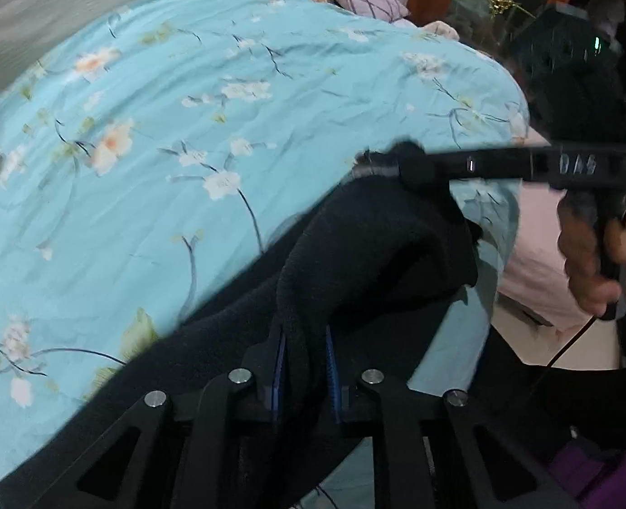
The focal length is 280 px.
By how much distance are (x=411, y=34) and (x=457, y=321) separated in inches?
18.74

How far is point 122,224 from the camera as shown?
175 millimetres

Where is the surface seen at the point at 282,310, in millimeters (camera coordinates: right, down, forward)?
(-12, 23, 112)

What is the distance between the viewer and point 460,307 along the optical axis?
16.7cm

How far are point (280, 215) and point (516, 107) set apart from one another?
0.406m

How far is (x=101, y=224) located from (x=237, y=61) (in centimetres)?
24.2

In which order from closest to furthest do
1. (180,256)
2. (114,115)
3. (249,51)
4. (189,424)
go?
(189,424), (180,256), (114,115), (249,51)

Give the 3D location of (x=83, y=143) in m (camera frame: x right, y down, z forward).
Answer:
(-0.236, -0.115, 0.201)

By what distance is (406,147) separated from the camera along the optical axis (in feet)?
0.497

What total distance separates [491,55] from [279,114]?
239.7 cm

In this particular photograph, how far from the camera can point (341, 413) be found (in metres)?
0.067

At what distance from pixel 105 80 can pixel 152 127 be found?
177 millimetres

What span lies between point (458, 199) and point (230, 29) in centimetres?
40.8

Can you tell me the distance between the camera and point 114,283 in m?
0.158

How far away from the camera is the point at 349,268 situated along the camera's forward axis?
0.119 meters

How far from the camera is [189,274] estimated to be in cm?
16.1

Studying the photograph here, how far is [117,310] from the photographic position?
0.495ft

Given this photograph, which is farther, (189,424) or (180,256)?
(180,256)

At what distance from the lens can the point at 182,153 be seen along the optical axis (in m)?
0.205

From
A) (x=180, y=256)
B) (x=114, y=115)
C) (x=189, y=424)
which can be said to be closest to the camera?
(x=189, y=424)

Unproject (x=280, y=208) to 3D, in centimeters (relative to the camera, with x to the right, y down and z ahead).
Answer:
(-2.1, -3.1, 18.4)

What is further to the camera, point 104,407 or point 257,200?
point 257,200
